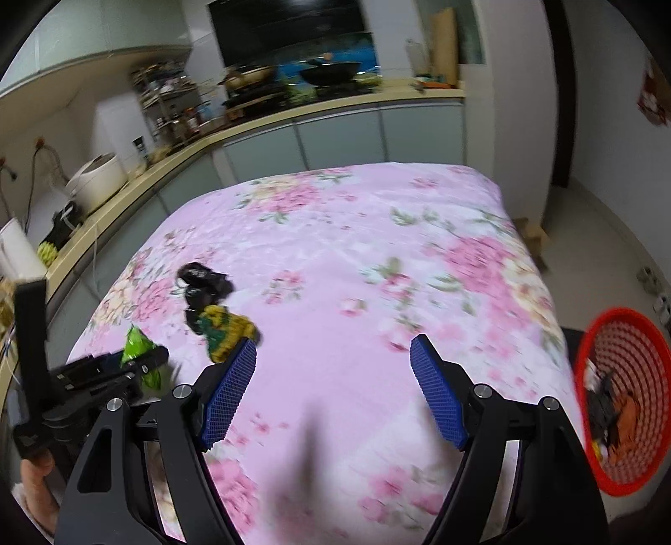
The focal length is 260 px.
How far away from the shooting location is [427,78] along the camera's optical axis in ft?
3.479

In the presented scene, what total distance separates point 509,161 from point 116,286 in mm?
1215

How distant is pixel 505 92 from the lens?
1.824 ft

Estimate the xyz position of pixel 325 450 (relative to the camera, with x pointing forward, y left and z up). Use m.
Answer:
(0.141, 0.005, -0.115)

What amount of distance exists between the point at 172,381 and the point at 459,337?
26.2 centimetres

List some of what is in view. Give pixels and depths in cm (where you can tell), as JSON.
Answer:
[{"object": "green wrapper", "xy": [136, 342], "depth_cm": 17.9}, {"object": "red mesh basket", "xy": [629, 348]}]

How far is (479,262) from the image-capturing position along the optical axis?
22.4 centimetres

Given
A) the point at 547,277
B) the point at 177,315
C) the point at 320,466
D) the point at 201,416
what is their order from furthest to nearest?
the point at 547,277, the point at 177,315, the point at 320,466, the point at 201,416

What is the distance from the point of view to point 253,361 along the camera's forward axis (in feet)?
0.366

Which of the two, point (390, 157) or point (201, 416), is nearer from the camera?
point (201, 416)

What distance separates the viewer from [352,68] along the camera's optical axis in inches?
37.26

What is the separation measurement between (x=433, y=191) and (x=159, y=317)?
41.2cm

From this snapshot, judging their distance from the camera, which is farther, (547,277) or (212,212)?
(547,277)

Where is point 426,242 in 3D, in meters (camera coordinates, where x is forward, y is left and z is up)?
(0.265, -0.101, 0.036)

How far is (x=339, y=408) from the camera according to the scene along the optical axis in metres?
0.163

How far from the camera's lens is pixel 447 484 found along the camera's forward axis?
0.103 metres

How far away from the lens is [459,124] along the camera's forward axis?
2.928 feet

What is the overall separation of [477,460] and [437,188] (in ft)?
1.204
